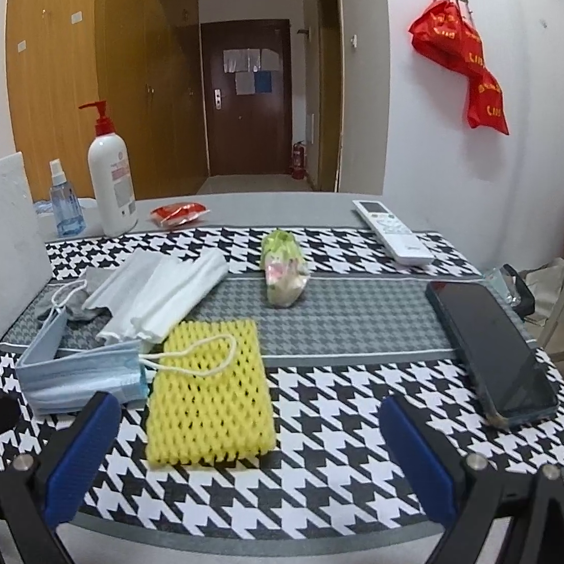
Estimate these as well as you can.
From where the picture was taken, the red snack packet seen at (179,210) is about 410 mm away.
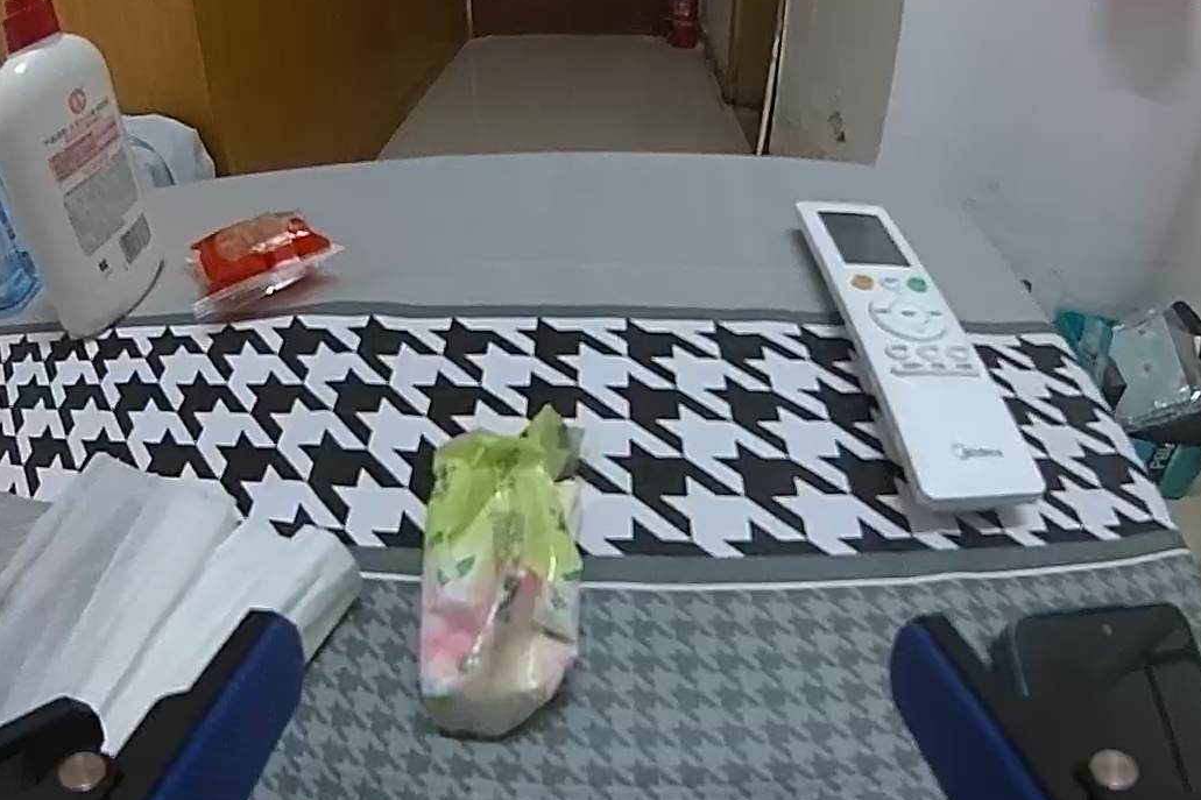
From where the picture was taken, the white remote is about 246 mm away.
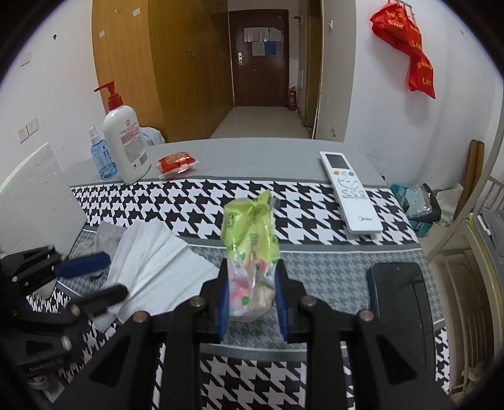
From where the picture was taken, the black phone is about 141 mm away.
